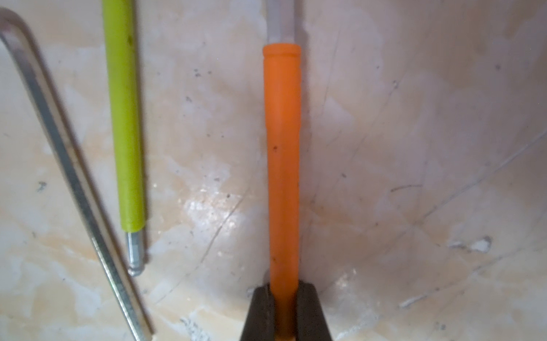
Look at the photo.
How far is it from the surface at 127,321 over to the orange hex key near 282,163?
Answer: 9.4 centimetres
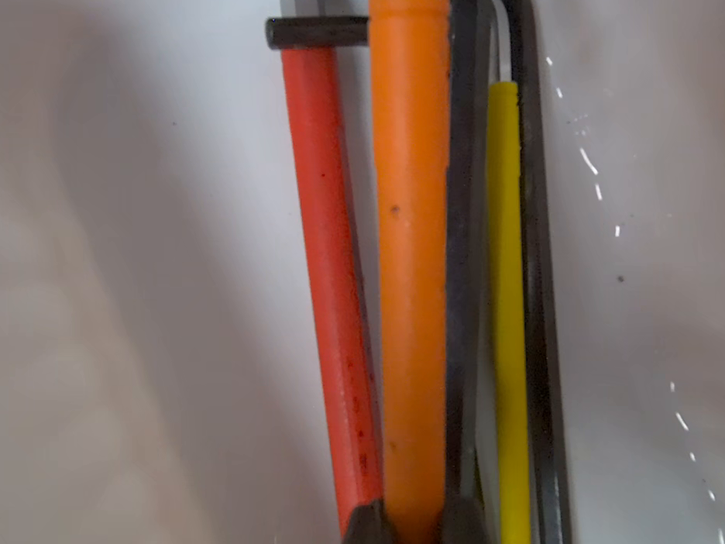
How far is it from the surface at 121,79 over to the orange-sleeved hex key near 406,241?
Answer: 9.4 centimetres
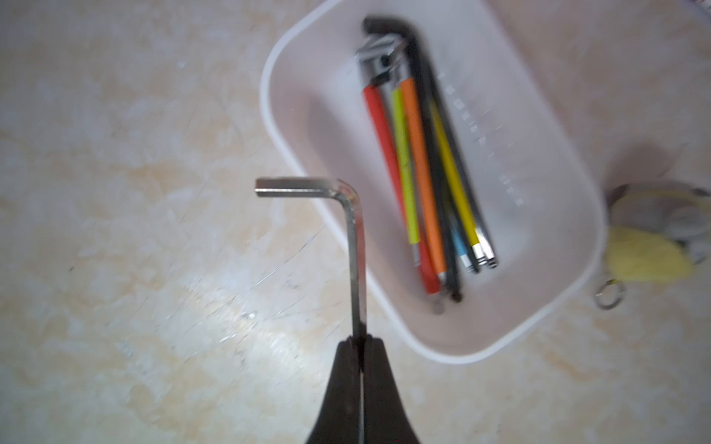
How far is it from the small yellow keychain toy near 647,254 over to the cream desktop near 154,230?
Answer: 42.2 centimetres
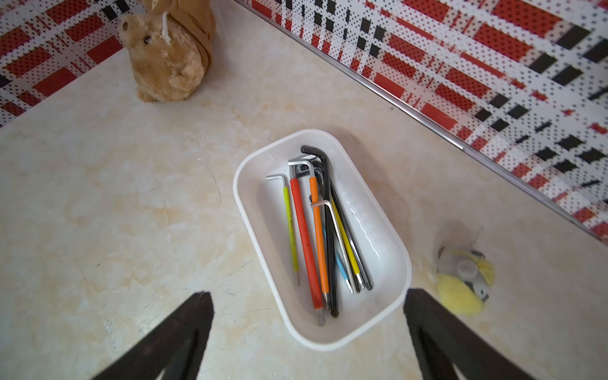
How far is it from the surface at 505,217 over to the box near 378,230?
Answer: 23.4 centimetres
